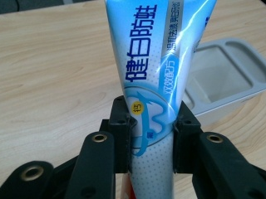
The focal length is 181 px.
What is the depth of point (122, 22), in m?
0.08
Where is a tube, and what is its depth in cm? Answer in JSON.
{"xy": [156, 74], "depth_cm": 8.0}
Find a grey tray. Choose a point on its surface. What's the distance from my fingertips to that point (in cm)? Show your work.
Where the fingertips would meet: at (144, 111), depth ≈ 11.4 cm
Grey tray: at (227, 74), depth ≈ 21.5 cm
Forward = object depth - fingertip depth = 21.5 - 11.4 = 10.1 cm
Right of the fingertips ≈ 10.8 cm
Down from the fingertips ≈ -3.7 cm
Distance = √(forward² + right² + down²) = √(10.1² + 10.8² + (-3.7)²) = 15.2 cm
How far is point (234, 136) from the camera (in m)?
0.28
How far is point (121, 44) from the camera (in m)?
0.08
